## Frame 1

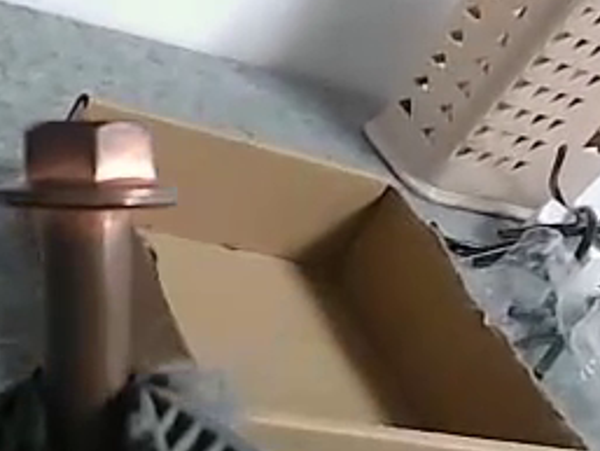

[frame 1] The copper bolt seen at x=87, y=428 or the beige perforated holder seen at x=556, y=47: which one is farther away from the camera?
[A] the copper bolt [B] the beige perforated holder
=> B
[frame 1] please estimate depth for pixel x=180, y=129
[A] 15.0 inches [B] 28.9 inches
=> A
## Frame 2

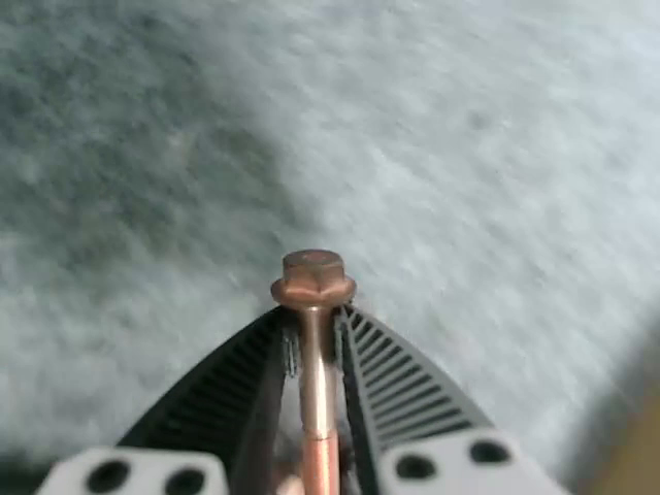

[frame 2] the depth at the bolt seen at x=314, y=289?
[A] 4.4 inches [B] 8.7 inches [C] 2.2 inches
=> A
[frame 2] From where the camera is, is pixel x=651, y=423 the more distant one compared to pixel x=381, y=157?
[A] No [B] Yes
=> B
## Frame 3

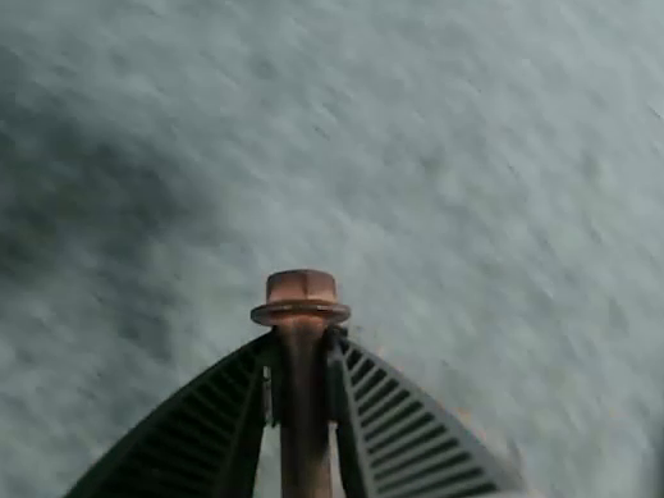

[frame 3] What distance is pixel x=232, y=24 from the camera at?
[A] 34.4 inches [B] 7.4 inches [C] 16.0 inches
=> B
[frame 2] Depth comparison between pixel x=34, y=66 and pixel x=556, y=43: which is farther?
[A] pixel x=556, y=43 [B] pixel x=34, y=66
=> A
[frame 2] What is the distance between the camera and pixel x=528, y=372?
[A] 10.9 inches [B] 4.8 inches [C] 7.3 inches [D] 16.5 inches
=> C
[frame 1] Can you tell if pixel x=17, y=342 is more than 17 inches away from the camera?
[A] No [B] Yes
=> A
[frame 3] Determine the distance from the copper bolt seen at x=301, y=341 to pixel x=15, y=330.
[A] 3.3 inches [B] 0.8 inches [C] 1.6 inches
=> A
